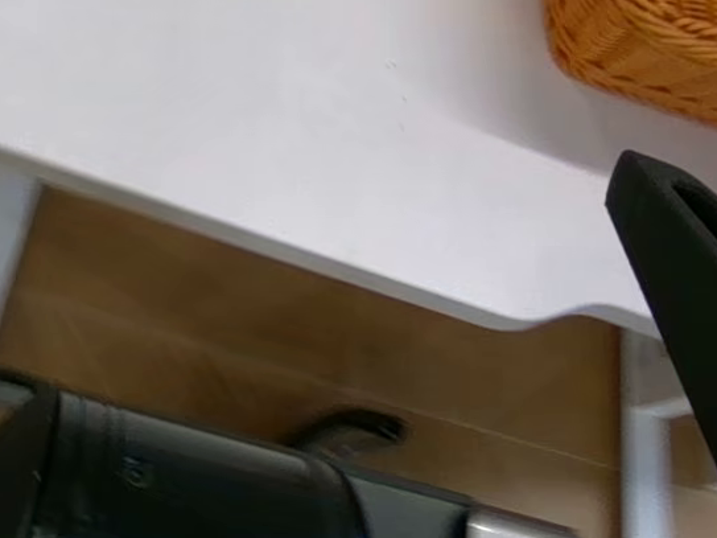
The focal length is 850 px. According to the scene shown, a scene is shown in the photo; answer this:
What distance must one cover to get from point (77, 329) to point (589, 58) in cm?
76.4

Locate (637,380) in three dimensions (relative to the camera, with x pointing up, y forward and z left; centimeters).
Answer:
(-16.4, 136.3, -41.0)

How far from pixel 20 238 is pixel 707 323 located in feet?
3.36

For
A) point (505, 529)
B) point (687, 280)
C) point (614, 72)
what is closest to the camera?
point (687, 280)

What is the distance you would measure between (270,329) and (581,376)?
19.65 inches

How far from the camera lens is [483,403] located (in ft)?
4.12

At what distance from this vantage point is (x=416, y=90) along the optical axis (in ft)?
1.42

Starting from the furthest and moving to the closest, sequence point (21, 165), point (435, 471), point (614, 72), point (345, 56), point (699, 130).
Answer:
point (435, 471), point (699, 130), point (614, 72), point (345, 56), point (21, 165)

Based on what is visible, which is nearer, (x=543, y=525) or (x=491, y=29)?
(x=543, y=525)

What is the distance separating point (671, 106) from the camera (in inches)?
19.31

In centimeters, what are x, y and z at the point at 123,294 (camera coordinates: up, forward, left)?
(-3.2, 107.0, 30.5)

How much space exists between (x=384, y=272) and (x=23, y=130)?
6.59 inches

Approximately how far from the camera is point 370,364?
1.19 meters

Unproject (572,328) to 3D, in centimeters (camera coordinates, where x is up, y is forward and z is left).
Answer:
(-8.8, 137.1, -31.9)

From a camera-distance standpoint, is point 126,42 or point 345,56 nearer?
point 126,42

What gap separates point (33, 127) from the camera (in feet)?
1.09

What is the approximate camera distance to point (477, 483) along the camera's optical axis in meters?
1.21

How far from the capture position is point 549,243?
0.43m

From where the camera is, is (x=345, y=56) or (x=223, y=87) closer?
(x=223, y=87)

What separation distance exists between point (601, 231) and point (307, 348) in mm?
744

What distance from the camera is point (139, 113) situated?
357mm

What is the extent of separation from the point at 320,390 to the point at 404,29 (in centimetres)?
76.4

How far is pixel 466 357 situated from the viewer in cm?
126.7
